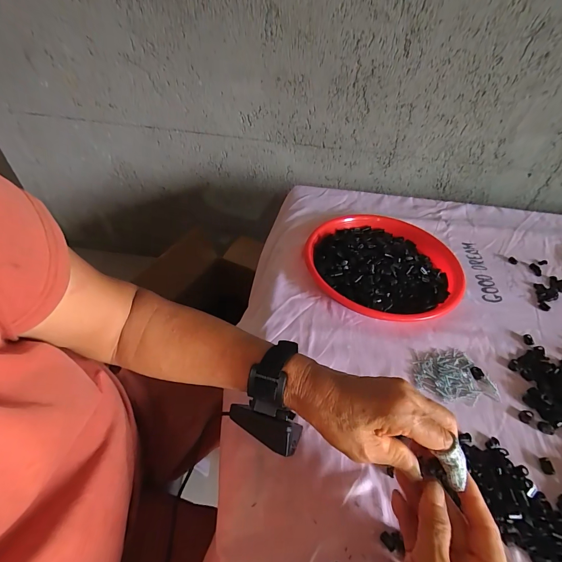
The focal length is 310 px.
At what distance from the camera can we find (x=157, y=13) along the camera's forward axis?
0.676 metres

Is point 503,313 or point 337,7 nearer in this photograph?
point 503,313

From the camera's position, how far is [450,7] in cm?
63.2

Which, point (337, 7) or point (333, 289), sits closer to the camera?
point (333, 289)

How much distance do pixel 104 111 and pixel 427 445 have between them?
101.6 centimetres

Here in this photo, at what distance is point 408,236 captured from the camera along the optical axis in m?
0.593

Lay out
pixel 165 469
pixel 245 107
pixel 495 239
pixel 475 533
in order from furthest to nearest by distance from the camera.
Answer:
pixel 245 107 → pixel 495 239 → pixel 165 469 → pixel 475 533

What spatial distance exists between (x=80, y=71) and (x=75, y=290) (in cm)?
80.6

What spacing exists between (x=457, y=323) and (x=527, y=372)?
0.326 ft

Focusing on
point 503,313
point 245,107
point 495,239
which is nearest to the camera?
point 503,313

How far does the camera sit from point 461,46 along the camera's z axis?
67.0 centimetres

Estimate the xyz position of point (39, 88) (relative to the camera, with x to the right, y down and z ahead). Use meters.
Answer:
(-0.626, -0.500, 0.810)

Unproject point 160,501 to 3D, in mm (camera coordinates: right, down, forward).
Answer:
(-155, 283, 400)

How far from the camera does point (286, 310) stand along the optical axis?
0.467 metres

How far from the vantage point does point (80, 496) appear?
23.4 centimetres

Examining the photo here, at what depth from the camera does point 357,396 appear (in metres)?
0.261

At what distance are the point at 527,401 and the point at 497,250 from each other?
0.312 meters

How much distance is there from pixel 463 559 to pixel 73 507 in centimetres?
28.7

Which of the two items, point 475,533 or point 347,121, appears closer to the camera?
point 475,533

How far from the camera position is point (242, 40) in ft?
2.307

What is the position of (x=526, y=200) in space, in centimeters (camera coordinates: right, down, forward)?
(70.7, -23.2, 89.9)

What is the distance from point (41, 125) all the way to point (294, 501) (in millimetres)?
1119

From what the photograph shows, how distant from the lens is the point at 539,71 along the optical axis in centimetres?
68.6
